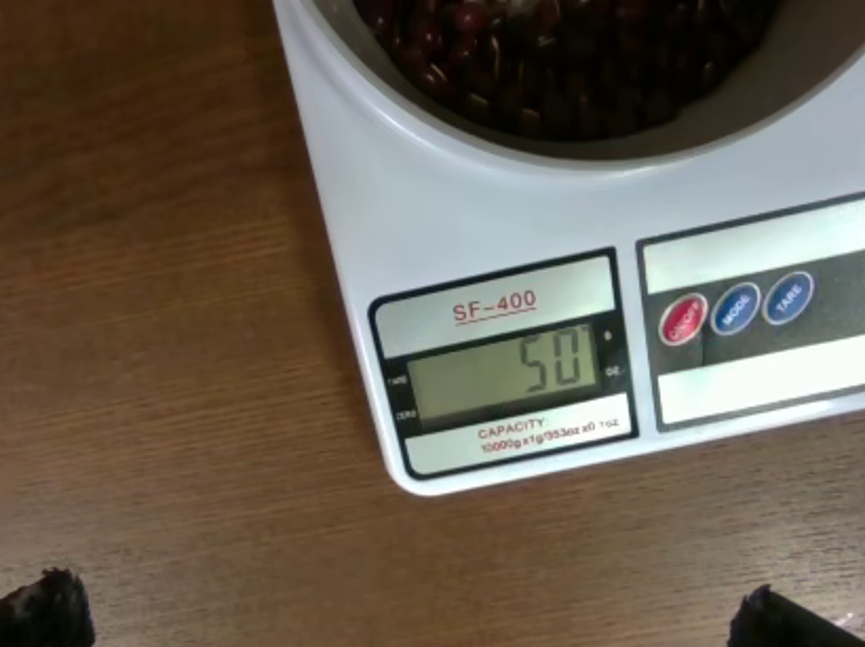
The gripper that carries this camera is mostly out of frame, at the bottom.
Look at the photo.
how much further does the gripper need to advance to be level with the white scale at (804, 361)
A: 10.4cm
B: 7.4cm
A: 10.4cm
Would a move to the left bring the gripper in line with the white scale at (804, 361)?
A: Yes
B: No
B: No
